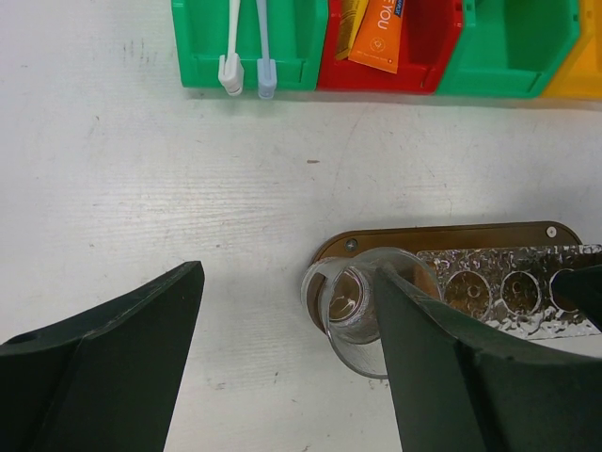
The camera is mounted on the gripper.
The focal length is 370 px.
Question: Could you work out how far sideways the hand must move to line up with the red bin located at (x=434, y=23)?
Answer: Right 4.9 in.

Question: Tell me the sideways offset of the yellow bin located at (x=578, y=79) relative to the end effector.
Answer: Right 11.4 in.

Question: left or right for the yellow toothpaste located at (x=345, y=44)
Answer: Right.

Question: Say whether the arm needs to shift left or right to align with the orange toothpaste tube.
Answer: Right.

